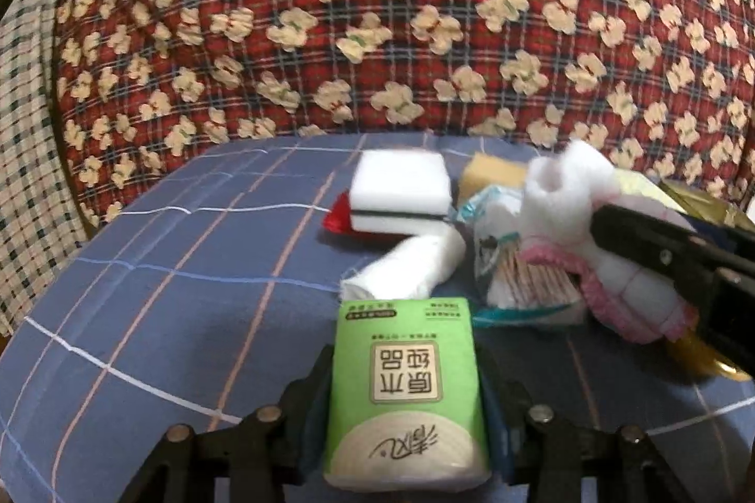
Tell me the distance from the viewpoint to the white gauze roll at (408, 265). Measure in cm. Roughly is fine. 16 centimetres.
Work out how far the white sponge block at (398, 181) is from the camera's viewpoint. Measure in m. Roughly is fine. 0.17 metres.
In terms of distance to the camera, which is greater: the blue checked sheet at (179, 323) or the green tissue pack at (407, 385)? The blue checked sheet.
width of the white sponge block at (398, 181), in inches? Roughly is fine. 2 inches.
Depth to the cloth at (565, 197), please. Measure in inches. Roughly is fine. 4 inches.
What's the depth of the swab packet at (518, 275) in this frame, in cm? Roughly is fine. 16 centimetres.
